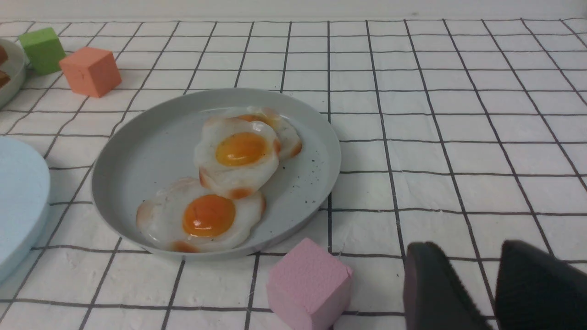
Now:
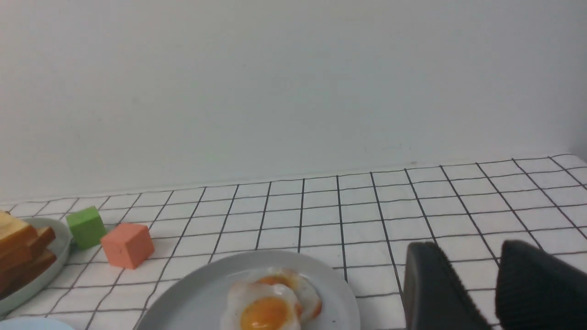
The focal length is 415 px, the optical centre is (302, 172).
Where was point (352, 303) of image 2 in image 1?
[335, 146]
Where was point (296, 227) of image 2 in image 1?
[279, 71]
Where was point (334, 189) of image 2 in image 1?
[323, 36]
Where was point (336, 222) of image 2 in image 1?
[324, 69]
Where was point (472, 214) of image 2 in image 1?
[470, 70]
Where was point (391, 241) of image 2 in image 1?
[381, 91]
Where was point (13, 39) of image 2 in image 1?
out of view
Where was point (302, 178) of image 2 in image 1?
[289, 21]
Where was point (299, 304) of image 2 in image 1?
[279, 141]
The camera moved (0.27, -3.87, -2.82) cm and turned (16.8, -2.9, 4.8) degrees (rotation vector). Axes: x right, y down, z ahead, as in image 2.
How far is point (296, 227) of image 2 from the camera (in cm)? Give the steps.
In image 1: (279, 71)
Lens distortion: small
Without the rotation = (279, 71) rotated by (-16.8, 2.9, -4.8) degrees = (297, 196)
Parallax in y = 196 - 227 = -31 px
Pixels from centre = 196 - 172 = 24 px
Depth = (focal length * move down - pixels from centre * move ahead) / parallax = (415 * (-3.87) - 24 * (-2.82)) / (-31) = (-1606.05 - (-67.68)) / (-31) = -1538.37 / (-31) = 49.6 cm
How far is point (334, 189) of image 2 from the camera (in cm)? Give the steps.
In image 1: (323, 36)
Lens distortion: small
Without the rotation = (323, 36) rotated by (-16.8, 2.9, -4.8) degrees = (337, 160)
Parallax in y = 160 - 189 = -29 px
Pixels from centre = 160 - 172 = -12 px
Depth = (focal length * move down - pixels from centre * move ahead) / parallax = (415 * (-3.87) - (-12) * (-2.82)) / (-29) = (-1606.05 - 33.84) / (-29) = -1639.89 / (-29) = 56.5 cm
